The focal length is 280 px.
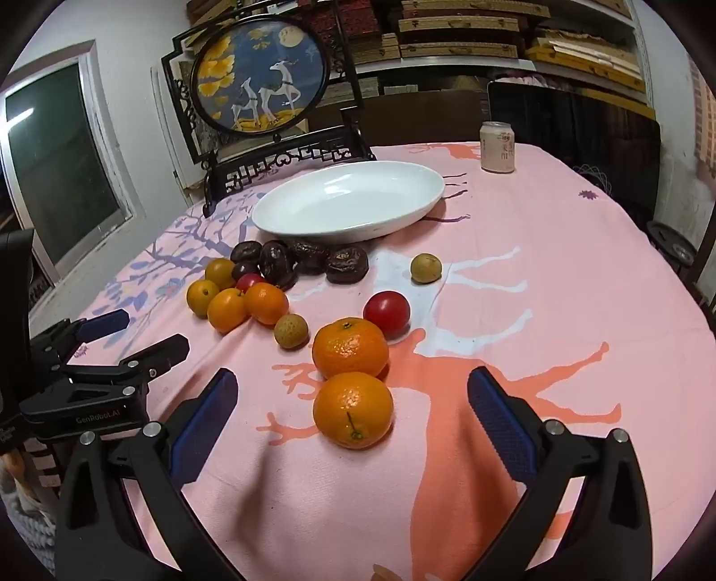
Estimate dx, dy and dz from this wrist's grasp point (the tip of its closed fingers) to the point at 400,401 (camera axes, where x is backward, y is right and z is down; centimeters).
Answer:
(-2.0, 2.6, 2.7)

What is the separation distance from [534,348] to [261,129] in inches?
24.34

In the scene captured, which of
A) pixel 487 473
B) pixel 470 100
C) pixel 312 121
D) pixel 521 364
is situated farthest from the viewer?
pixel 312 121

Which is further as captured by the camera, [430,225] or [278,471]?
[430,225]

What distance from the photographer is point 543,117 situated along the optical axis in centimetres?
75.3

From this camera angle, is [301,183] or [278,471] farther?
[301,183]

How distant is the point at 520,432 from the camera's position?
6.4 centimetres

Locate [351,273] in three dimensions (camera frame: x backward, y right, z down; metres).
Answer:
(-0.240, -0.003, -0.016)

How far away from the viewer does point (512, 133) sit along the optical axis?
1.184ft

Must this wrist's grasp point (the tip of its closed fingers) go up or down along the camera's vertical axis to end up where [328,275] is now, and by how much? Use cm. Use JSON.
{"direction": "up", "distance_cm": 5.2}

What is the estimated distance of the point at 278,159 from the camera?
55.9cm

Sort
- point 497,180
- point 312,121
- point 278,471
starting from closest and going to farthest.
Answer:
point 278,471
point 497,180
point 312,121

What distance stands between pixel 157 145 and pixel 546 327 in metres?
1.67

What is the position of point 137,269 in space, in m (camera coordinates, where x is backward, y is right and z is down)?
(-0.408, -0.418, -0.044)

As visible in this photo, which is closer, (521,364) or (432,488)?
(432,488)

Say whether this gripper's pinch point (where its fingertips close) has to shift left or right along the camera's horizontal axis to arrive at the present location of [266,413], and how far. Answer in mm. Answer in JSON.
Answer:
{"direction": "left", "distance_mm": 57}

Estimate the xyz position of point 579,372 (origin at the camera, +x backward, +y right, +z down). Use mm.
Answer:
(-127, 145, 52)

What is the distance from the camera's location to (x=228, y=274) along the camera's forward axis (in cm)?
26.6

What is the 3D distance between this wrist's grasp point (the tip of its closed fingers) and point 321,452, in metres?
0.06

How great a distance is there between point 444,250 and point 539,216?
15.0cm

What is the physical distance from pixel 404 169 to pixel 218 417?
412 millimetres

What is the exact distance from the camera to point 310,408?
0.16 metres

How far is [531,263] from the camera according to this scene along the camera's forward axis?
0.705ft

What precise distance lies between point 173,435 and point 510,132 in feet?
1.78

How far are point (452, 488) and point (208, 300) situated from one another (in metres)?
0.25

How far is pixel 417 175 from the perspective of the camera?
0.38 metres

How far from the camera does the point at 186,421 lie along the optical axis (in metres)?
0.07
